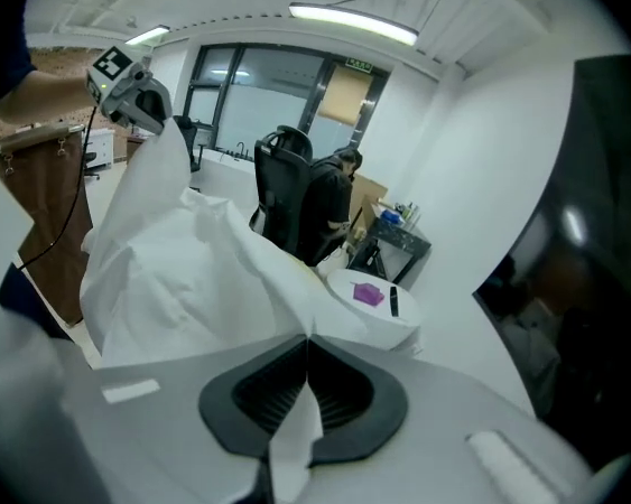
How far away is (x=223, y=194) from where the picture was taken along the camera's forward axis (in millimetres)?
2209

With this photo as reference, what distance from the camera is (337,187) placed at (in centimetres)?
93.3

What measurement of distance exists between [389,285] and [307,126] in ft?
8.251

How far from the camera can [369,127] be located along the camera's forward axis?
6.200 feet

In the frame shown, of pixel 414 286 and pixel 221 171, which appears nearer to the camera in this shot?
pixel 414 286

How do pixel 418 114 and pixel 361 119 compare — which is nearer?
pixel 418 114

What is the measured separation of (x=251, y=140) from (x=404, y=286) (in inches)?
120.75

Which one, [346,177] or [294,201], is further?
[346,177]

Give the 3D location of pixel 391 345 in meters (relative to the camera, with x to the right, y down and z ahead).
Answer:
(0.492, 0.599, 0.959)

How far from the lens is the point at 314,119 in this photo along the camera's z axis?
7.184 ft

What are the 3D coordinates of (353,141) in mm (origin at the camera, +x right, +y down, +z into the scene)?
(580, -1650, 2253)

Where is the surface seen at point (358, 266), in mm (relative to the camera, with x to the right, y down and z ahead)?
(373, 122, 1457)

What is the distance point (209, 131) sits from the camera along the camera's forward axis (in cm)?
243.8

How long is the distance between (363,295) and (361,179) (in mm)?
1755

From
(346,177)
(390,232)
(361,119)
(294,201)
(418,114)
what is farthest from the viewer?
(361,119)

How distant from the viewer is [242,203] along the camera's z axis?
2.235m

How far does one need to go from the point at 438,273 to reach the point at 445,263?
0.079 meters

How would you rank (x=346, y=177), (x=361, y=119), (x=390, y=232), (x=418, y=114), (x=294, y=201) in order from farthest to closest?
(x=361, y=119)
(x=418, y=114)
(x=390, y=232)
(x=346, y=177)
(x=294, y=201)

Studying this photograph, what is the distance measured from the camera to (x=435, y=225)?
1.194 m

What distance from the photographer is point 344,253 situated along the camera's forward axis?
6.678ft

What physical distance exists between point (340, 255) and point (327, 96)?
2.334 metres

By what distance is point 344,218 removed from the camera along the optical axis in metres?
1.037

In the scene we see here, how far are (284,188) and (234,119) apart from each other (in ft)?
9.163
